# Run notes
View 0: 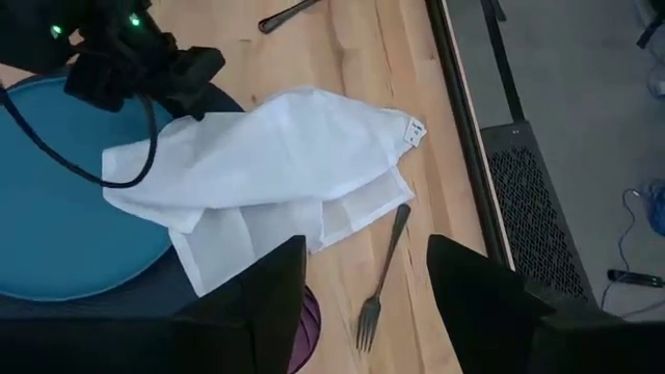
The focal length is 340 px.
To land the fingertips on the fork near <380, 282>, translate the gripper 5.4 centimetres right, 22.9 centimetres down and 29.3 centimetres forward.
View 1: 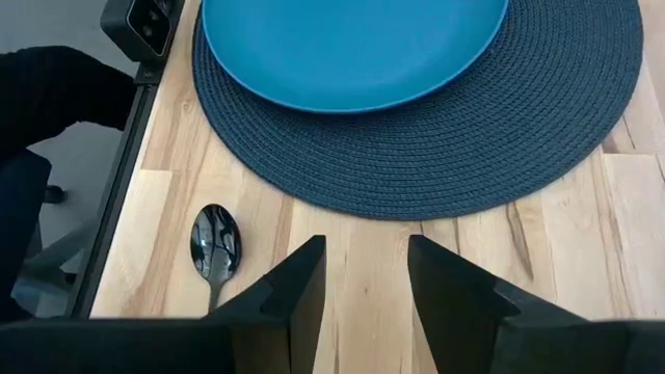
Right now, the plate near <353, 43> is 23.7 centimetres from the gripper tips.
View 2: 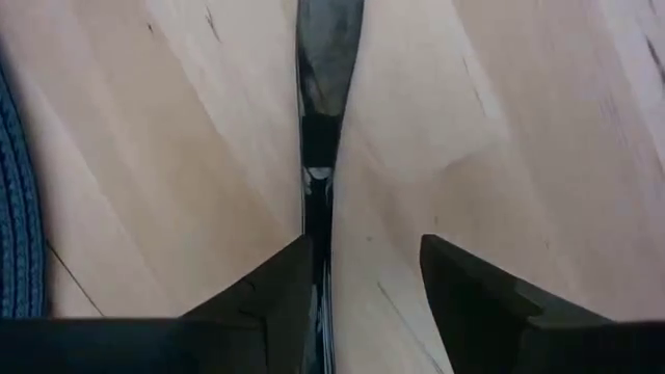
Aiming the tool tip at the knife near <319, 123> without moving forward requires 1.5 centimetres left and 3.7 centimetres up.
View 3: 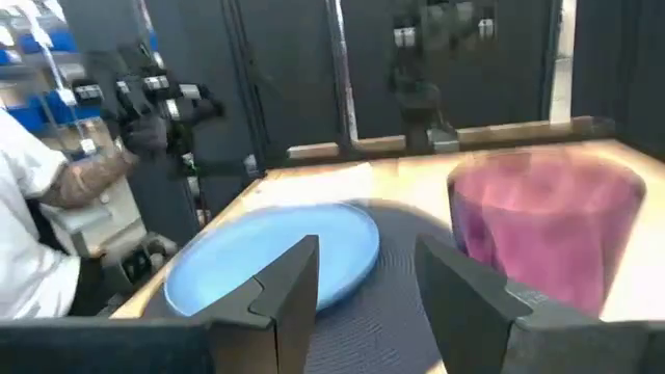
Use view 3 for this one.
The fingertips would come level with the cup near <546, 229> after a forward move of 4.0 centimetres.
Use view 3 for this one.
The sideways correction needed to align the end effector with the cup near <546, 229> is 8.6 centimetres right.
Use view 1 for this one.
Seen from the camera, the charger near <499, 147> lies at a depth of 24.9 centimetres.
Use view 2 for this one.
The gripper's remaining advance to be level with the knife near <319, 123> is 1.7 centimetres.
